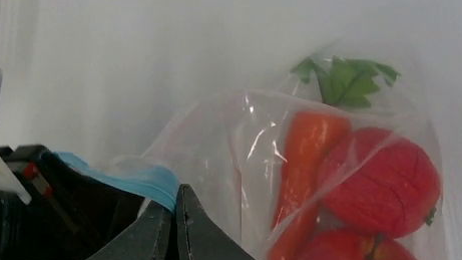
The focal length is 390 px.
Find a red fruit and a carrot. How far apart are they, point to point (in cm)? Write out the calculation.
Red fruit: pixel (391, 195), depth ≈ 25.0 cm
Carrot: pixel (316, 131), depth ≈ 28.3 cm
Difference across the image ≈ 5.6 cm
Depth difference = 28.3 - 25.0 = 3.3 cm
Distance = sqrt(difference across the image^2 + depth difference^2) = sqrt(5.6^2 + 3.3^2) = 6.5 cm
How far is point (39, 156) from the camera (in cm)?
19.7
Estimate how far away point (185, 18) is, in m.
0.352
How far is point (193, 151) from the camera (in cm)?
32.9
